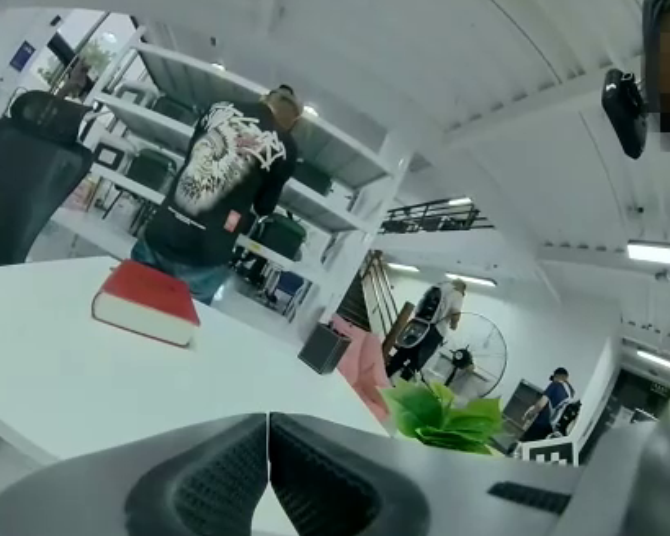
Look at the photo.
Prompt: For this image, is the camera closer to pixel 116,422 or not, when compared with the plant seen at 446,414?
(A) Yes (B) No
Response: (A)

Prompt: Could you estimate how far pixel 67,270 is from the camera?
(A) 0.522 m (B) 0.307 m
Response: (B)

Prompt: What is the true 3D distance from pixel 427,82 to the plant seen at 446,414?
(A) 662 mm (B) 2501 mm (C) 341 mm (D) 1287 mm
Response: (B)

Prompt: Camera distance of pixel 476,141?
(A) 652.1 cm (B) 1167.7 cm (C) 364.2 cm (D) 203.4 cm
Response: (D)

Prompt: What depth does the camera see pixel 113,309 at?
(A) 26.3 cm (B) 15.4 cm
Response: (A)

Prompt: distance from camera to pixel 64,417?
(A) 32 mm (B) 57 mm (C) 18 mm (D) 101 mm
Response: (D)

